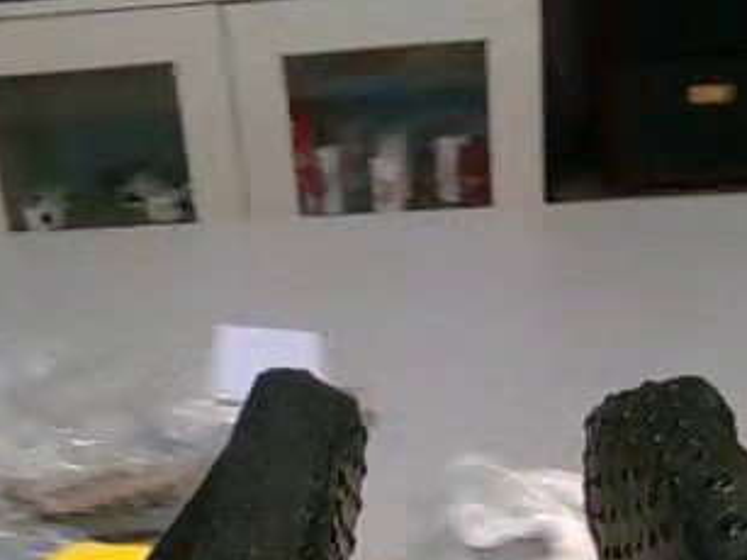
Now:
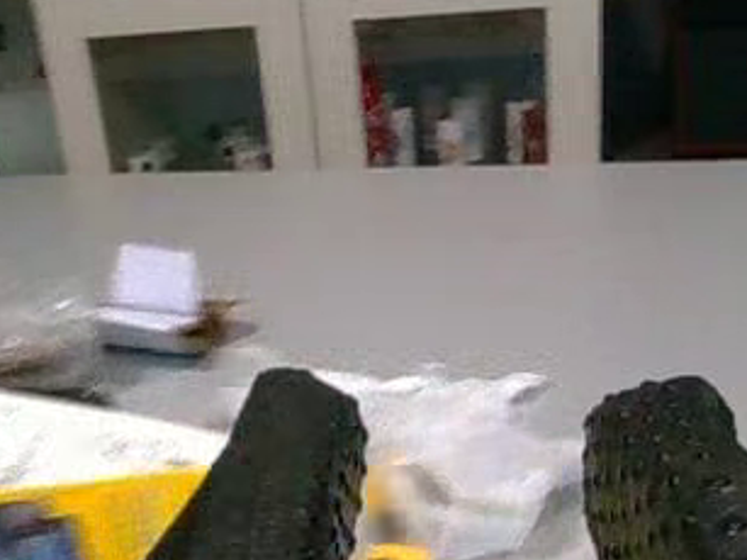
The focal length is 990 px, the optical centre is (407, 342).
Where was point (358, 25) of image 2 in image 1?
[289, 60]
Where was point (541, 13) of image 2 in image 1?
[481, 46]
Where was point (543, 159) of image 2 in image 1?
[487, 200]
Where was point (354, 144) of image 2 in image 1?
[286, 188]
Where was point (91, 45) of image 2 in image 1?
out of view
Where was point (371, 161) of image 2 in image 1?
[304, 206]
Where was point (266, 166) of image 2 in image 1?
[188, 215]
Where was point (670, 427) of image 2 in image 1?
on the gripper
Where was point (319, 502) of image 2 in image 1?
on the gripper
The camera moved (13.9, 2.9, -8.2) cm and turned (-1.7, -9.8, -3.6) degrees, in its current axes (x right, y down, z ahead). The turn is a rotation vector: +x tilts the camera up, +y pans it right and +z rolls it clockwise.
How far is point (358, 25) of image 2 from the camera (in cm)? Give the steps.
In image 1: (289, 60)
Lens distortion: small
With the camera's turn undone = (289, 60) rotated by (1.7, 9.8, 3.6) degrees = (477, 28)
Shift in x = 477 − 358 = 119 px
Pixels from centre = 477 − 407 = 70 px
Depth = (focal length × move right − pixels from centre × move ahead) ÷ shift = (990 × 13.9 − 70 × (-8.2)) ÷ 119 = (13761 − (-574)) ÷ 119 = 14335 ÷ 119 = 120.5 cm
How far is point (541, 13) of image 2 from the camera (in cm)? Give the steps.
In image 1: (481, 46)
Lens distortion: small
With the camera's turn undone = (481, 46) rotated by (1.7, 9.8, 3.6) degrees = (677, 15)
Shift in x = 677 − 541 = 136 px
Pixels from centre = 677 − 407 = 270 px
Depth = (focal length × move right − pixels from centre × move ahead) ÷ shift = (990 × 13.9 − 270 × (-8.2)) ÷ 136 = (13761 − (-2214)) ÷ 136 = 15975 ÷ 136 = 117.5 cm
